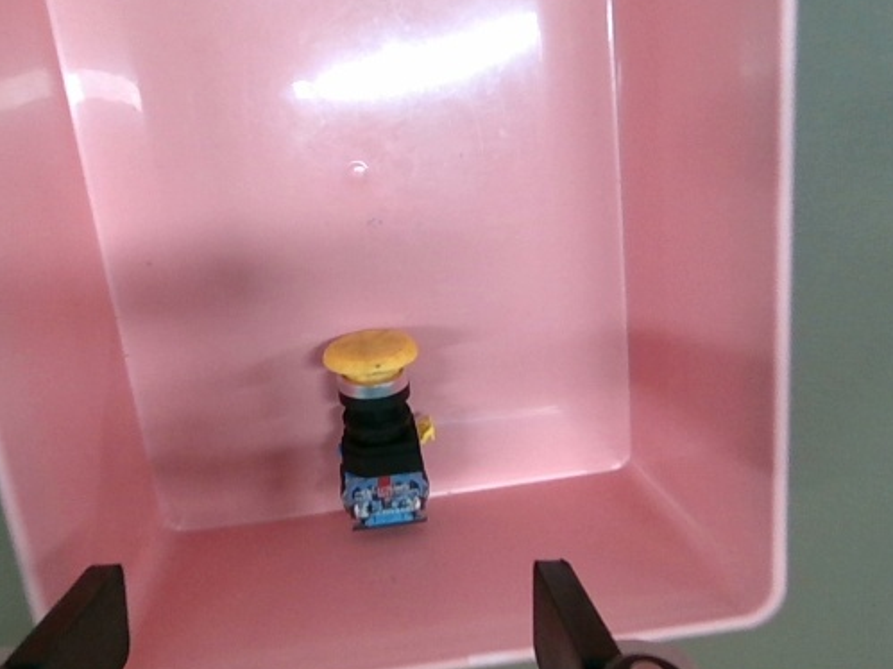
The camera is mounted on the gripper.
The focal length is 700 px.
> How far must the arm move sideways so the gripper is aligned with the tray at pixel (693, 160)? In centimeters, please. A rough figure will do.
My estimate is 12 cm right.
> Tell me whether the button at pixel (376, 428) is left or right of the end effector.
Looks like right.
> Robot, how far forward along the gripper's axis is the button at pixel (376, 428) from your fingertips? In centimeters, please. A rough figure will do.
About 12 cm along the axis.
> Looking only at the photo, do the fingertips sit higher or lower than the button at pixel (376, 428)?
In the photo, the fingertips appear lower than the button at pixel (376, 428).
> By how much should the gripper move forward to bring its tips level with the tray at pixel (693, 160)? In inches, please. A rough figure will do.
3 in forward.
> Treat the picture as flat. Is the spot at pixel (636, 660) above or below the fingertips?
The spot at pixel (636, 660) appears below the fingertips in the picture.
